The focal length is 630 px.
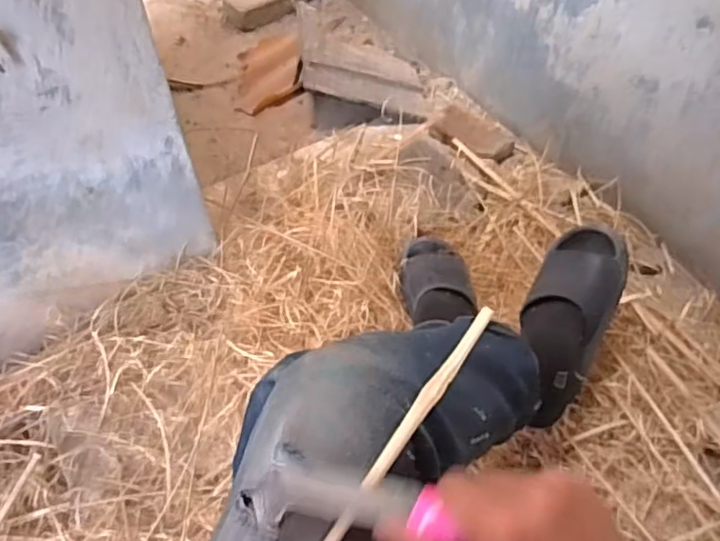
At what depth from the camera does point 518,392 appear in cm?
62.9

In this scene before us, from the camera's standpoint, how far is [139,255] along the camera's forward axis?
102.3cm

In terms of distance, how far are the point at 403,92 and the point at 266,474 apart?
1.192 metres

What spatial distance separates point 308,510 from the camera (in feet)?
1.210

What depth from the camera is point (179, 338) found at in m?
1.005

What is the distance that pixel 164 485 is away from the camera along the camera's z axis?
0.895m

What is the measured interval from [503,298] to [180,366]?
1.793ft

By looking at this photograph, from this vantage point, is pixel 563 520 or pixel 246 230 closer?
pixel 563 520

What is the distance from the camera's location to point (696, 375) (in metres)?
0.965

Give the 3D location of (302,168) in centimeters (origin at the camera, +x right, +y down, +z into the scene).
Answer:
(-11.4, -20.3, 124.5)

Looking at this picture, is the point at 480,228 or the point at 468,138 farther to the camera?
the point at 468,138

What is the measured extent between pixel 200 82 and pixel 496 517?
1.386 metres

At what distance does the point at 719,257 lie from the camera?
3.412 ft

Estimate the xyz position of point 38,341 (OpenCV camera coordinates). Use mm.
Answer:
(-515, 114, 1004)

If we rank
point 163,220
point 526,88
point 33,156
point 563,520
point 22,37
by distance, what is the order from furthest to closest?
point 526,88 > point 163,220 > point 33,156 > point 22,37 > point 563,520

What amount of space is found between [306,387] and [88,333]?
737mm

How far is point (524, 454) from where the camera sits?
2.958 feet

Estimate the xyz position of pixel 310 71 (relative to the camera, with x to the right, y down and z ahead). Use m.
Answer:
(-0.108, -0.430, 1.359)

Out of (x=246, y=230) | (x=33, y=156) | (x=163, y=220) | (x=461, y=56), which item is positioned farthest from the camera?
(x=461, y=56)

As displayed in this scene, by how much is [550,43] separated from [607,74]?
5.55 inches

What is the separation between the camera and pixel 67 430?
95.7cm

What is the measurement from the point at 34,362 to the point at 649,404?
95.3cm

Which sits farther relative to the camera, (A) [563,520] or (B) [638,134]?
(B) [638,134]
